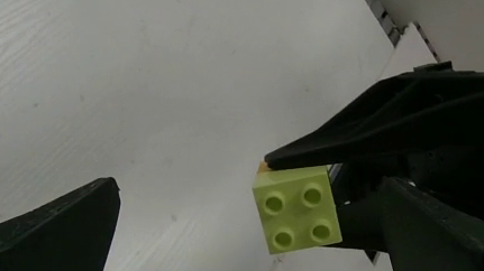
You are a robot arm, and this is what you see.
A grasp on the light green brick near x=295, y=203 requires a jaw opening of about 3 centimeters.
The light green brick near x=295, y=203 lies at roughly 18 centimeters from the camera.
